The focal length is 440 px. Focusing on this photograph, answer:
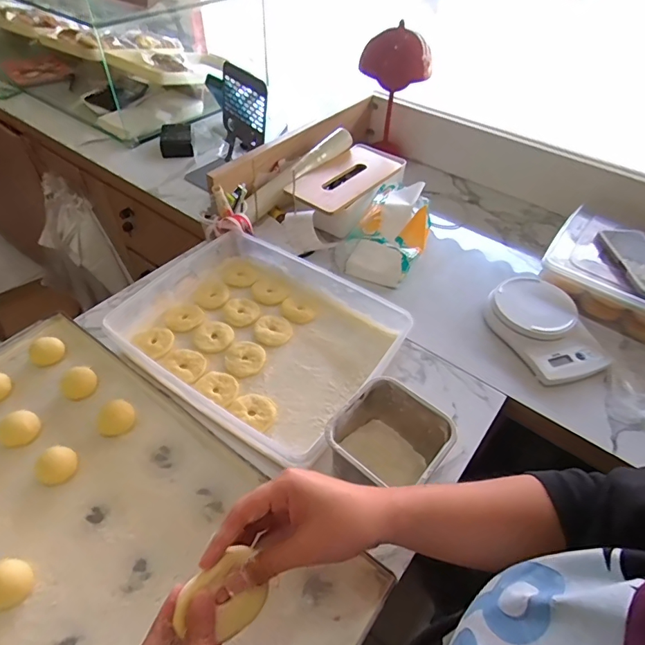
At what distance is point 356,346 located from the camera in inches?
26.56

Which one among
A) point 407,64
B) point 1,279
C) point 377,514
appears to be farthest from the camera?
point 1,279

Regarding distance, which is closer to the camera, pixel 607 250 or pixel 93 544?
pixel 93 544

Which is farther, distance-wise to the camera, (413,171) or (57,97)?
(57,97)

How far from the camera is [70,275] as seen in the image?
1319 millimetres

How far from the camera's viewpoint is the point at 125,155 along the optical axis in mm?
1045

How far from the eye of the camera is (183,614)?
0.29 meters

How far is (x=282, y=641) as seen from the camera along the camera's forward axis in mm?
425

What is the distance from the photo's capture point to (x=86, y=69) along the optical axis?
4.347 feet

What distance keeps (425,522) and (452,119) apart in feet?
2.95

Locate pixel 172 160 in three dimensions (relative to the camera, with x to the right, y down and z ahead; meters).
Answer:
(-0.353, -0.383, 1.042)

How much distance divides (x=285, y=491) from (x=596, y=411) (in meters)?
0.49

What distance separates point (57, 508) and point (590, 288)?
78.9cm

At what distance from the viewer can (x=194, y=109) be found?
1.22 meters

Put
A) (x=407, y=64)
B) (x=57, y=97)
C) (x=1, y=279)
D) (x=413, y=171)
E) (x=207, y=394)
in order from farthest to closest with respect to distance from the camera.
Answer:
(x=1, y=279) → (x=57, y=97) → (x=413, y=171) → (x=407, y=64) → (x=207, y=394)

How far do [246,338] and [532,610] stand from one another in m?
0.51

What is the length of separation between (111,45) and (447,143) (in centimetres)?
95.3

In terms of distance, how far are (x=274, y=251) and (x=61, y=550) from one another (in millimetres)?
495

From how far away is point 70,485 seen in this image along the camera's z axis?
525 millimetres

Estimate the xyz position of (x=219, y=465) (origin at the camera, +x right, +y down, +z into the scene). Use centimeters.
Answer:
(-12.6, 17.4, 53.9)

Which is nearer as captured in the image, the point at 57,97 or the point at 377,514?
the point at 377,514

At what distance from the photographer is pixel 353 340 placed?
0.68 meters

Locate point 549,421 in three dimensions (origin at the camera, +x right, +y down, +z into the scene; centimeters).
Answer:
(31.0, 13.4, 60.2)
